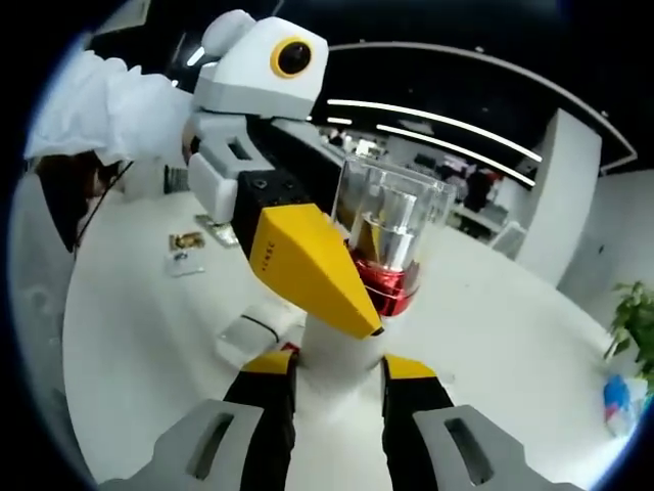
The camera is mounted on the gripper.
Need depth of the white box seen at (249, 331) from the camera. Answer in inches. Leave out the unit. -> 6.1
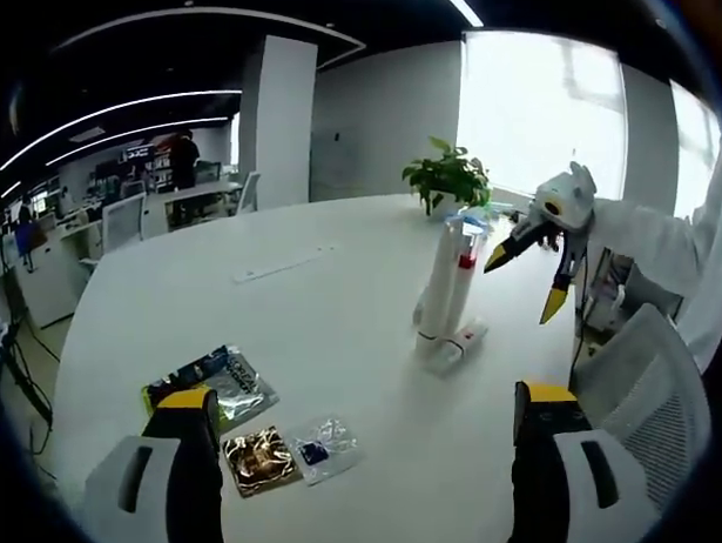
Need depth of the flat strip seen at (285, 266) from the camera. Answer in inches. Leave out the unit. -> 21.4
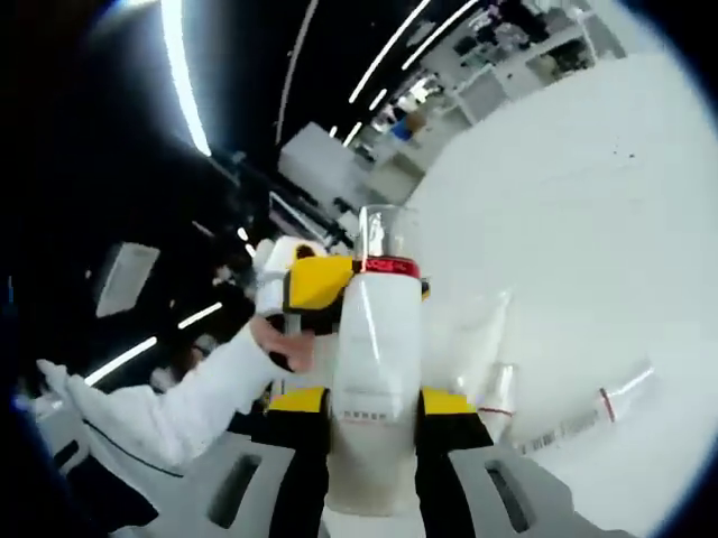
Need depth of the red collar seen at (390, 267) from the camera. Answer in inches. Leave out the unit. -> 4.4
